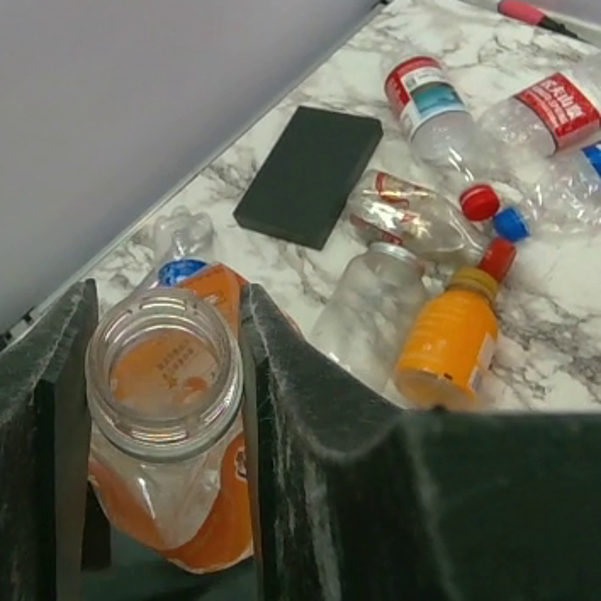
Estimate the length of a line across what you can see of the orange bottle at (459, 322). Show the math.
Actual size ≈ 5.9 cm
Endpoints: (423, 310), (498, 336)
Size in pixels = √((498 - 423)² + (336 - 310)²) = 79 px
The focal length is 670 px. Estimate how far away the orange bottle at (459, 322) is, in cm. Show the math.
Distance = focal length × actual size / size in pixels = 670 × 5.9 / 79 = 50.0 cm
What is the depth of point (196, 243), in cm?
71.8
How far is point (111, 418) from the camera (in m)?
0.131
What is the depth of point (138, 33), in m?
0.703
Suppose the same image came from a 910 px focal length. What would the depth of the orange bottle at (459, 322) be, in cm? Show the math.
Distance = focal length × actual size / size in pixels = 910 × 5.9 / 79 = 68.0 cm
